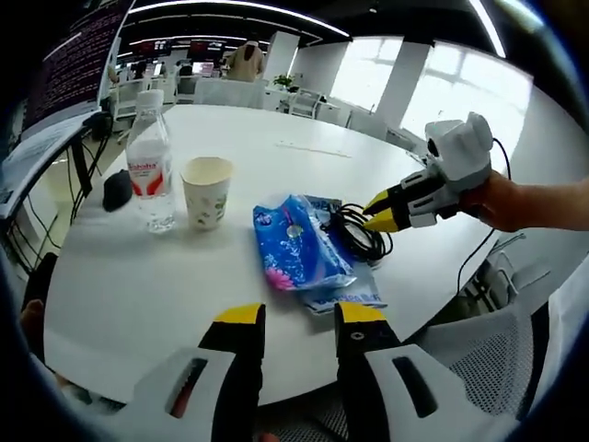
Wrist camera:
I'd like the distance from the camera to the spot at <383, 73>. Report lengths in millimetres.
About 2622mm
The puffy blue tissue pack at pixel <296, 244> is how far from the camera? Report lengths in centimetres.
About 23.4cm
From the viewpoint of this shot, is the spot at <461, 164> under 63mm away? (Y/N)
N
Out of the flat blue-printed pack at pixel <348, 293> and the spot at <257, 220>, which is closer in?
The flat blue-printed pack at pixel <348, 293>
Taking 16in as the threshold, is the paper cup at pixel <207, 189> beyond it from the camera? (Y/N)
N
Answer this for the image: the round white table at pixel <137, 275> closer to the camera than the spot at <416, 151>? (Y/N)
Y
